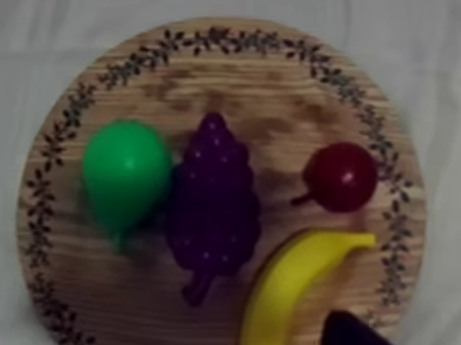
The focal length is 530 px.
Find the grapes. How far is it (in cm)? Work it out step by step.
Position in the image: (212, 210)
Endpoints: (165, 217), (257, 198)
Size in pixels = sqrt((257 - 165)^2 + (217 - 198)^2) = 94 px
True size: about 6.1 cm
Distance from the camera = focal length * true size / size in pixels = 530 * 6.1 / 94 = 34.4 cm
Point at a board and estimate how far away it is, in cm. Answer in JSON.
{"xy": [250, 45], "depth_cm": 38.4}
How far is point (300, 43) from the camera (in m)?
0.379
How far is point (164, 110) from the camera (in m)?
0.395
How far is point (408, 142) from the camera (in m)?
0.361
